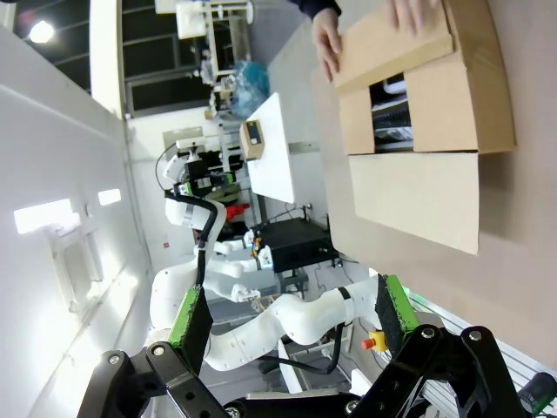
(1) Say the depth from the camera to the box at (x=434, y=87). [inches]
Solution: 14.2in.
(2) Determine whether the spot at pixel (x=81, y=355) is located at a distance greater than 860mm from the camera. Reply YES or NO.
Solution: YES.
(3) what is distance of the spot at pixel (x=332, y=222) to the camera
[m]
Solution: 1.046m.
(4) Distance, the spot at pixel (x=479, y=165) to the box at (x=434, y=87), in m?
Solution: 0.158m.
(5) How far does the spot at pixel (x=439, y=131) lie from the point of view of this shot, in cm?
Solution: 38.2cm.
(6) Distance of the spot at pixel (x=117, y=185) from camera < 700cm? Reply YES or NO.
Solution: YES.
